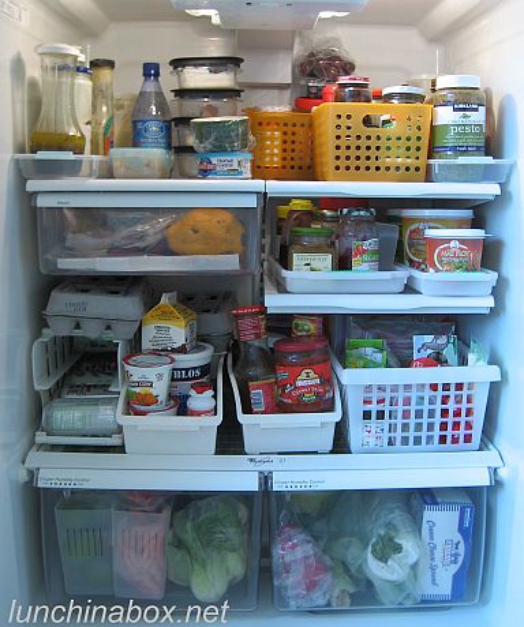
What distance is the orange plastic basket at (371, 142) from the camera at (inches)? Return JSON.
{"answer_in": 70.4}
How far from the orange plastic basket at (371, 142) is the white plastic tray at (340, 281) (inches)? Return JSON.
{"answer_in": 9.0}
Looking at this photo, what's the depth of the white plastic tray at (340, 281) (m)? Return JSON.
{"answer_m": 1.790}
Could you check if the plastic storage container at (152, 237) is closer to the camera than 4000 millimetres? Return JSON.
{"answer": true}
